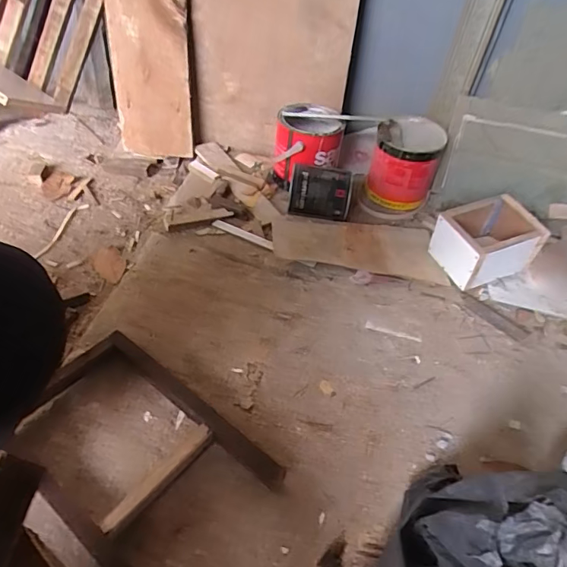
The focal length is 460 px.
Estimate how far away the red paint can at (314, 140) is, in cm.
104.8
